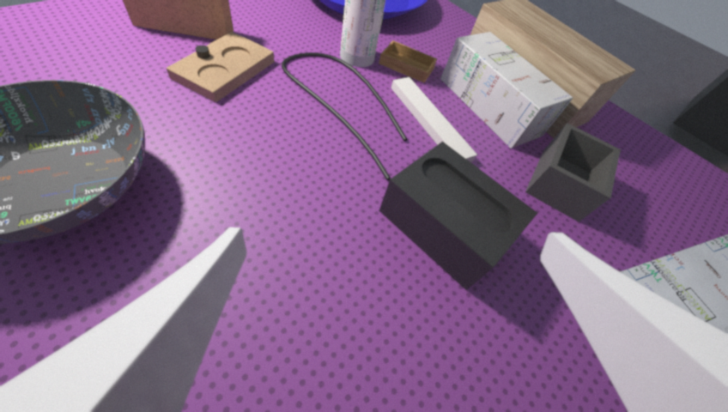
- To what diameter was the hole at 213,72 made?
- 0.033 m
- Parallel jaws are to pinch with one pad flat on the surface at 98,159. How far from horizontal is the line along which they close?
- 90°
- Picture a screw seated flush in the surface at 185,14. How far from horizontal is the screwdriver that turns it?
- 0°
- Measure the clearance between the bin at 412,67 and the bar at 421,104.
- 0.020 m
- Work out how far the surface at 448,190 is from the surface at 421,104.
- 0.160 m
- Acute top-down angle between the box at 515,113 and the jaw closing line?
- 59°
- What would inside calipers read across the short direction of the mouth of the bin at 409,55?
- 0.038 m
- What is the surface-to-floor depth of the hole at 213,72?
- 0.003 m
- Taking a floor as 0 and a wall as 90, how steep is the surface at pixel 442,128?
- 0°
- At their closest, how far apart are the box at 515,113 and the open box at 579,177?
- 0.019 m
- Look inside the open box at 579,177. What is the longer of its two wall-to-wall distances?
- 0.073 m
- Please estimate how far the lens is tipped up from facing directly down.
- 36°
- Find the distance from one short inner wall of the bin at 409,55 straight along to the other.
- 0.064 m
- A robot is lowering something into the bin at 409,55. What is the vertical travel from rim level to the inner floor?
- 0.013 m
